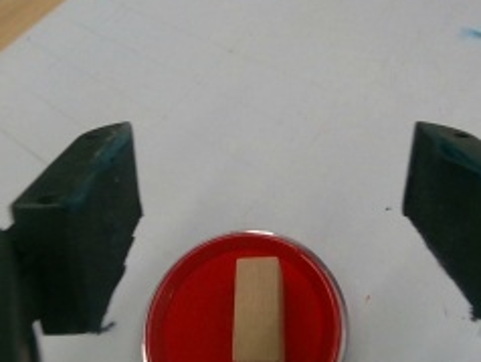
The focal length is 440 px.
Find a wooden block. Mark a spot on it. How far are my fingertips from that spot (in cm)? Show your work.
Where the fingertips would meet: at (270, 163), depth ≈ 10.8 cm
Wooden block: at (257, 308), depth ≈ 14.5 cm
Ahead = object depth - fingertip depth = 14.5 - 10.8 = 3.7 cm
Right of the fingertips ≈ -0.2 cm
Down from the fingertips ≈ 4.6 cm
Straight-line distance = sqrt(ahead^2 + right^2 + down^2) = sqrt(3.7^2 + (-0.2)^2 + 4.6^2) = 5.9 cm
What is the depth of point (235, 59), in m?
0.26
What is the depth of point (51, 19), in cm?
31.9
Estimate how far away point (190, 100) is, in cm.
25.2
